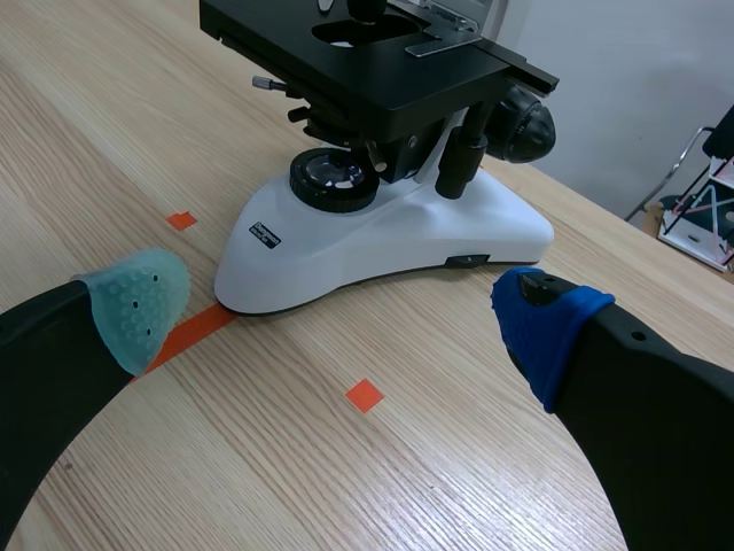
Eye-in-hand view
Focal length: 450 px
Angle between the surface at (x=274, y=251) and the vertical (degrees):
68°
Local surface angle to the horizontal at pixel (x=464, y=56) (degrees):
3°
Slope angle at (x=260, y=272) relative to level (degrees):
58°
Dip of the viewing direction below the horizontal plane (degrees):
46°
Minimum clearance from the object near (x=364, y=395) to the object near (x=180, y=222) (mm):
197mm
